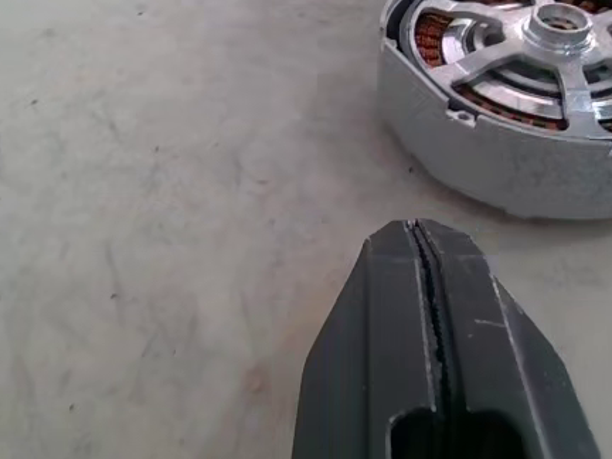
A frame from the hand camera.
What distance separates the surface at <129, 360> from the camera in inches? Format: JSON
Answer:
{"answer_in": 4.0}
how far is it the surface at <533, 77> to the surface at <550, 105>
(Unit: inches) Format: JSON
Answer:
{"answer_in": 0.5}
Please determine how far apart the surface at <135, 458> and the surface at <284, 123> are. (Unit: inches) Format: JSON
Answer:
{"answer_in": 3.3}
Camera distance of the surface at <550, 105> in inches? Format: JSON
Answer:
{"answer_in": 4.3}
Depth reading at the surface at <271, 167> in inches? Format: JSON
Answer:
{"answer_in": 5.2}
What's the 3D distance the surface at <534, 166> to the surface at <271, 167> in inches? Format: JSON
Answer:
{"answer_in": 2.4}
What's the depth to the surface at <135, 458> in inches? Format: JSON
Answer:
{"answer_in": 3.6}
